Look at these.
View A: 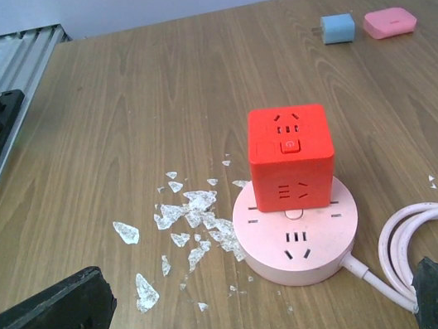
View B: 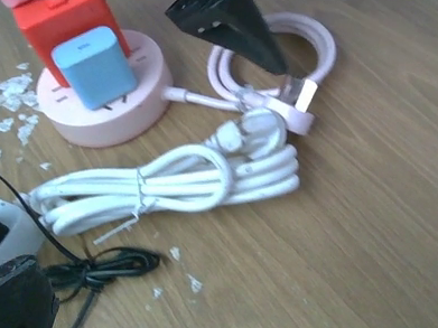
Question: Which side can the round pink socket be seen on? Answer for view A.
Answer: Right.

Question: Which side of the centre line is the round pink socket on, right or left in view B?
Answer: Left.

